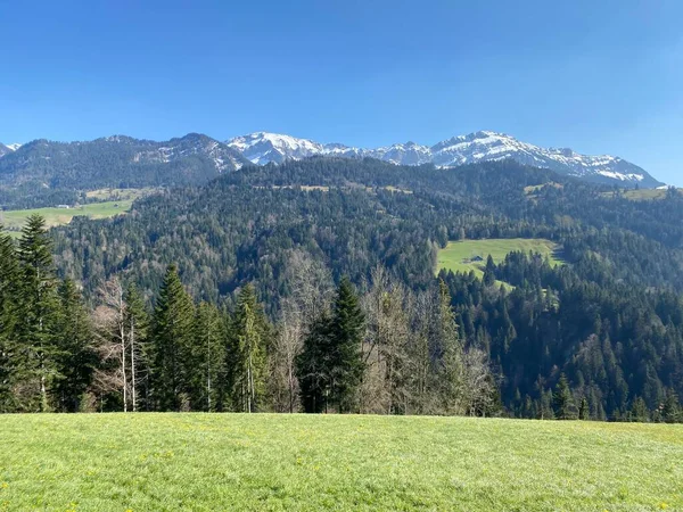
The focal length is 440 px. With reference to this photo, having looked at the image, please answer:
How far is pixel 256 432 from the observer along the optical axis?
26.4m

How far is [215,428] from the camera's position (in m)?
27.4

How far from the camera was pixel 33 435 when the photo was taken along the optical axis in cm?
2183

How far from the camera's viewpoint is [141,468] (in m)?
17.4

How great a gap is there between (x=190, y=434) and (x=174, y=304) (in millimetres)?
29481

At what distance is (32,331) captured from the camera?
40125 mm

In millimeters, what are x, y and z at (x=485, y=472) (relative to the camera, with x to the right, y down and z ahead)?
(6283, 9461, 19172)

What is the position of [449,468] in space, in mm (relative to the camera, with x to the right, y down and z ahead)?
(4820, 9512, 19688)

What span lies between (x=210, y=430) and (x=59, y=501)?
520 inches

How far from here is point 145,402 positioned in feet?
182

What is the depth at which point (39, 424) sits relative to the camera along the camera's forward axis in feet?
81.5

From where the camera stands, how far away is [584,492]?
1691cm

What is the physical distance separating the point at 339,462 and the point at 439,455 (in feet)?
19.0

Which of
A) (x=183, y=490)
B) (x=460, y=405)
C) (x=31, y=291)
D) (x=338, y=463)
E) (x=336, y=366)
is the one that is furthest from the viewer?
(x=460, y=405)

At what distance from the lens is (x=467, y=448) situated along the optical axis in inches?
961

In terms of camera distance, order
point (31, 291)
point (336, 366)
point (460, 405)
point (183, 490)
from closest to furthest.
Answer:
point (183, 490), point (31, 291), point (336, 366), point (460, 405)

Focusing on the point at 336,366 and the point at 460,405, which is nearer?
the point at 336,366

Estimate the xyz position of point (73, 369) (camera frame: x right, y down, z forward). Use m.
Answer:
(-32.03, 13.53, 52.50)

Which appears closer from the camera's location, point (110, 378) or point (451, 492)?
point (451, 492)

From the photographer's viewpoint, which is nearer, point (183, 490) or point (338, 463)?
point (183, 490)

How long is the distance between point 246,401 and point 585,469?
4547cm

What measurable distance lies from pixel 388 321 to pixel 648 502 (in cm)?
3442

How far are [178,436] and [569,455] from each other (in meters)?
20.9
